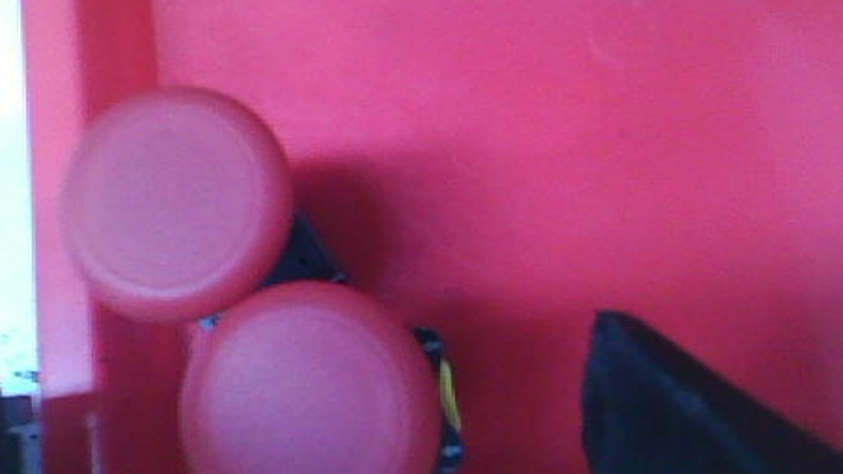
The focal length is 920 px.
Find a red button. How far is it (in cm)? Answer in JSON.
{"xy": [176, 198], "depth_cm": 14.1}
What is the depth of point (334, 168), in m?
0.22
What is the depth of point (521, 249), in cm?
20.7
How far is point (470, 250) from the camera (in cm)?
20.9
